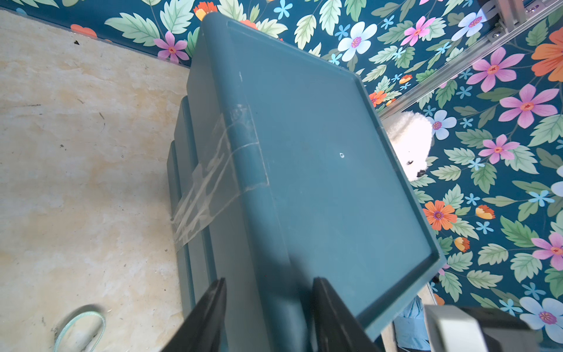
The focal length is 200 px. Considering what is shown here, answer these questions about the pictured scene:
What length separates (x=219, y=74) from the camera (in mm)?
121

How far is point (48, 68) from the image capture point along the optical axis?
0.271 metres

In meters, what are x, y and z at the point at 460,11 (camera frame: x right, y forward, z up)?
(0.435, 0.454, 0.358)

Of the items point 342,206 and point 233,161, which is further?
point 342,206

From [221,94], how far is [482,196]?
758 mm

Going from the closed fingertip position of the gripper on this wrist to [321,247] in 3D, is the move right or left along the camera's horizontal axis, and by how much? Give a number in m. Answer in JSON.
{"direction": "right", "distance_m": 0.030}

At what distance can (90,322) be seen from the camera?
0.670ft

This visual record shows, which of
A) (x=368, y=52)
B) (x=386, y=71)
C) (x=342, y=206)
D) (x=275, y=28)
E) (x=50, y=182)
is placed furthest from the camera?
(x=386, y=71)

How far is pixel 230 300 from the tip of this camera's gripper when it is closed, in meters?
0.027

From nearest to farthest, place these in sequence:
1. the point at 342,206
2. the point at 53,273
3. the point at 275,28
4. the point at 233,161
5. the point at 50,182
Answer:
the point at 233,161 < the point at 342,206 < the point at 53,273 < the point at 50,182 < the point at 275,28

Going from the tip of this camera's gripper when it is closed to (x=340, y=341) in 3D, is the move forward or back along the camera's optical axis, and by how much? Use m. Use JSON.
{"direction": "back", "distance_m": 0.036}

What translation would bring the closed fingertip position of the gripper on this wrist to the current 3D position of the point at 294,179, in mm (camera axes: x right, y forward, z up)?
(14, 31, 49)

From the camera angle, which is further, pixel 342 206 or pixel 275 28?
pixel 275 28

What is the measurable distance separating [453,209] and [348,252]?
0.690 meters

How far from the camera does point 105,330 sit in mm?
208

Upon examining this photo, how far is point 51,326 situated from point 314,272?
266 millimetres

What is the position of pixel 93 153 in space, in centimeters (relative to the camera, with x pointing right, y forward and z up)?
(-23.6, 26.0, 3.0)

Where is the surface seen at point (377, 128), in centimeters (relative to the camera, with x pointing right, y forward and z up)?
(11.7, 21.9, 5.1)

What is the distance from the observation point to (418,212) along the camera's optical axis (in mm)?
194

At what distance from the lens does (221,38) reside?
0.130 metres

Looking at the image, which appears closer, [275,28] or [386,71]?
[275,28]

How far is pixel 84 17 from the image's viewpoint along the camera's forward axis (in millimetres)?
313

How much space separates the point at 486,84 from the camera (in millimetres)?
540

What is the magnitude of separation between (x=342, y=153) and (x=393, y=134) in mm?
267

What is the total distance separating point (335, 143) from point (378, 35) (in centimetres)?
45.9

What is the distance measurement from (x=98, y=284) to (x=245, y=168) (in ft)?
0.796

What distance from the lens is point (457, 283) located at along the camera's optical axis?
0.590 metres
